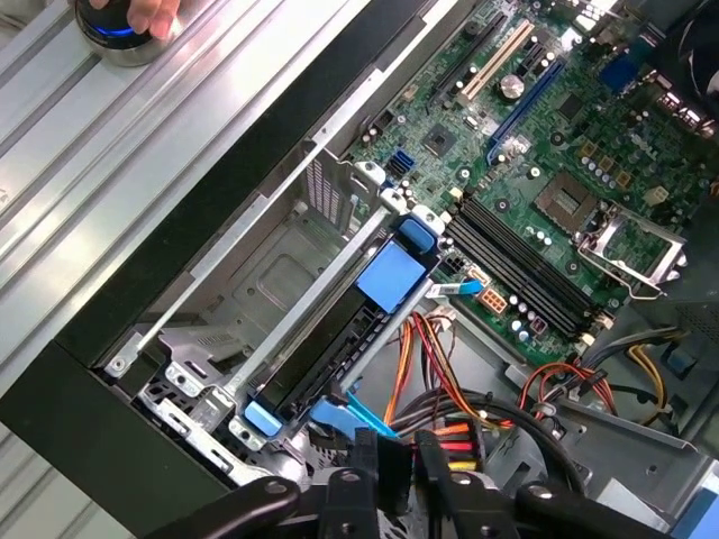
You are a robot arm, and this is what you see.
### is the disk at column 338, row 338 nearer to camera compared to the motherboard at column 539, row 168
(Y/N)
Y

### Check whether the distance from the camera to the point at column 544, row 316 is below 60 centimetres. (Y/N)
Y

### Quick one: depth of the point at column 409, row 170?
35.7 centimetres

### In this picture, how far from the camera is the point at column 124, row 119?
36.0 centimetres

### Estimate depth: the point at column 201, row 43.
37.2 centimetres

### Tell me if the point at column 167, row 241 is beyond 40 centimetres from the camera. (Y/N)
N

